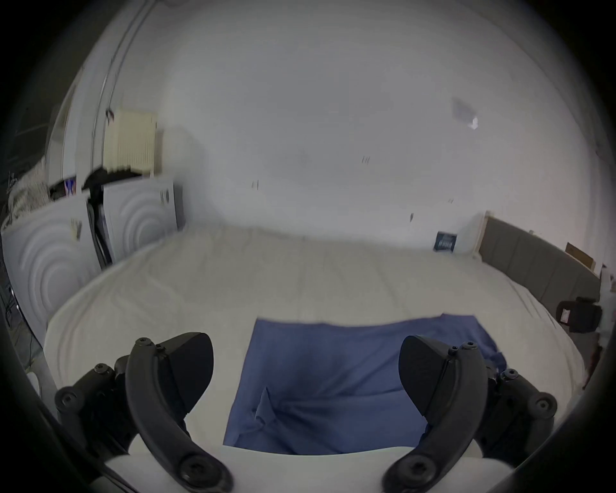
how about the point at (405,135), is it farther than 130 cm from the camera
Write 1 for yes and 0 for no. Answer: 0
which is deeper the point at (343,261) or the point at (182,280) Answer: The more distant is the point at (343,261).
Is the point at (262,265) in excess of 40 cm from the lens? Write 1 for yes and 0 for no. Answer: 1
